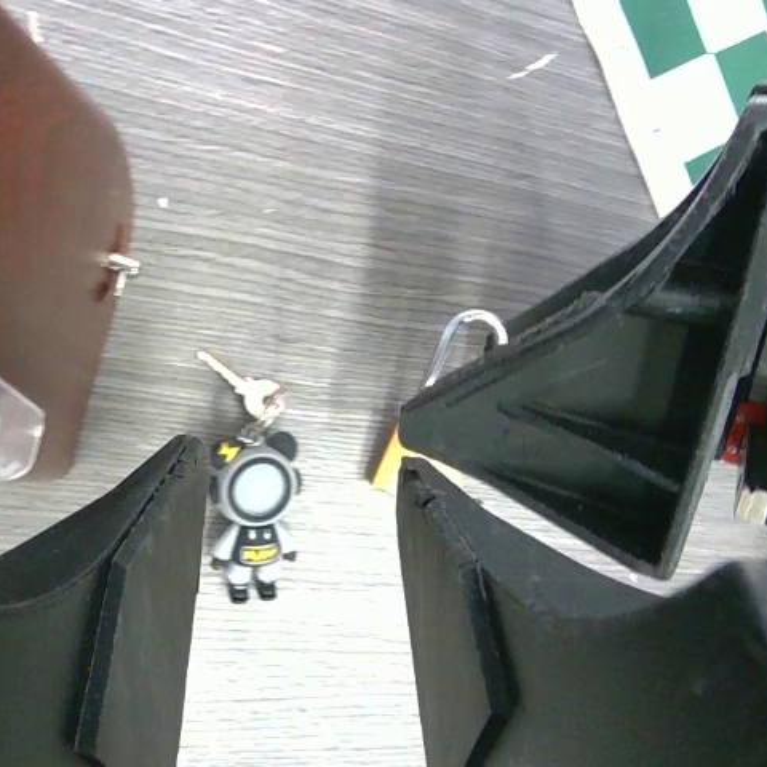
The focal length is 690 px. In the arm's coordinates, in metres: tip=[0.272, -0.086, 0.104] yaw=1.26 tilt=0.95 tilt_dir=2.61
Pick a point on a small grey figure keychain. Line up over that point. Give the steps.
Small grey figure keychain: at (253, 504)
Going straight down, the gripper lands at: (237, 452)
Offset right in the image ≈ 0.006 m
Offset up in the image ≈ -0.017 m
Image right, in the arm's axes = (cos(yaw), sin(yaw)) = (cos(1.26), sin(1.26)) = (0.306, 0.952)
Image up, in the arm's axes = (-sin(yaw), cos(yaw)) = (-0.952, 0.306)
Move = offset right · image right + offset up · image up = 0.006 · (0.306, 0.952) + (-0.017) · (-0.952, 0.306) = (0.018, 0.001) m
New position = tip + move = (0.272, -0.086) + (0.018, 0.001) = (0.290, -0.085) m
Length of the move = √(0.018² + 0.001²) = 0.018 m
Lined up before the move (within 0.02 m)? 0.018 < 0.02, so yes
